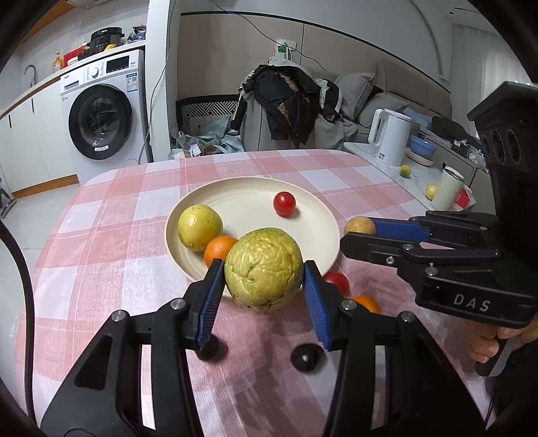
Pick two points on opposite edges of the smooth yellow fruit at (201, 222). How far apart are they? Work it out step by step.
Actual span ≈ 5.6 cm
Edges: (181, 243), (214, 210)
Apparent span = √((214 − 181)² + (243 − 210)²) = 47 px
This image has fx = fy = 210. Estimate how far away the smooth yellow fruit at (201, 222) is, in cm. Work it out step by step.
Distance from the camera = focal length × actual span / apparent span = 210 × 5.6 / 47 = 25.0 cm
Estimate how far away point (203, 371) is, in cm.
14.3
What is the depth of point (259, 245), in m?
0.114
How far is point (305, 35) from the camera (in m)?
1.604
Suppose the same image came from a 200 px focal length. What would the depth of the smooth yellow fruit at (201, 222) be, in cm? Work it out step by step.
Distance from the camera = focal length × actual span / apparent span = 200 × 5.6 / 47 = 23.8 cm
